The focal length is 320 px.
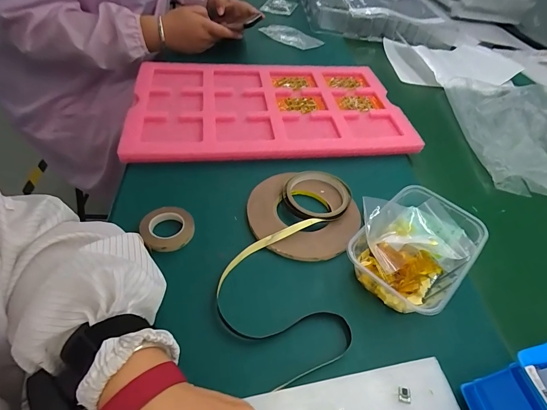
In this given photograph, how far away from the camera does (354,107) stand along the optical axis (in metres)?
0.616

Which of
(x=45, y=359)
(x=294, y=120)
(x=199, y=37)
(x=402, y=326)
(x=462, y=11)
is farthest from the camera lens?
(x=462, y=11)

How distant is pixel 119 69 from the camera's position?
2.432 ft

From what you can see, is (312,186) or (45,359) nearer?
(45,359)

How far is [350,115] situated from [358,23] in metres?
0.449

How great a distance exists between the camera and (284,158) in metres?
0.524

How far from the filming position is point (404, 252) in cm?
35.8

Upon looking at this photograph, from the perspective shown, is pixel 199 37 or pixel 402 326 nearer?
pixel 402 326

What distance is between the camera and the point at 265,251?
1.306 feet

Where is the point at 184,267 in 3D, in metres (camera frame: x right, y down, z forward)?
(-0.104, 0.074, 0.382)

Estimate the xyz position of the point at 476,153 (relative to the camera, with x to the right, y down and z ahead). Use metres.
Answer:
(0.386, -0.098, 0.599)

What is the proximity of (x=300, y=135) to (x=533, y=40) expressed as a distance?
3.697ft

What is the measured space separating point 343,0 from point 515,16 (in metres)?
0.592

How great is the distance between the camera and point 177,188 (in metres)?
0.485

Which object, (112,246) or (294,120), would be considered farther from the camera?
(294,120)

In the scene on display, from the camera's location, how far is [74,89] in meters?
0.790

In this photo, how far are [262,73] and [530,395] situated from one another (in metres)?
0.655

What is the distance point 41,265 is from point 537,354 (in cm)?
42.1

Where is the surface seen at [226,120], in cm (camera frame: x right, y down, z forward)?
(-8.2, -15.0, 57.1)

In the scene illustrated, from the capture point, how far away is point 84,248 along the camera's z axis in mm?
299

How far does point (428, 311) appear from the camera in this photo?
12.17 inches

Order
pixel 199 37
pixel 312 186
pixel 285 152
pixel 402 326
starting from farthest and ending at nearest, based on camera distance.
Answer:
pixel 199 37
pixel 285 152
pixel 312 186
pixel 402 326

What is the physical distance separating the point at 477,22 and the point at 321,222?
1086 mm
